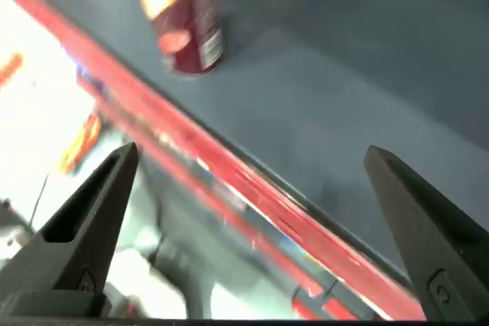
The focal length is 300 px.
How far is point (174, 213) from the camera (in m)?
1.223
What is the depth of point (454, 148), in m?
0.270
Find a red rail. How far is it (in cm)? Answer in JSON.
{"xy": [325, 245], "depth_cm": 26.0}
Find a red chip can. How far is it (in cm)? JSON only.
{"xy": [184, 19], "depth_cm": 25.1}
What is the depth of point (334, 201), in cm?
26.0
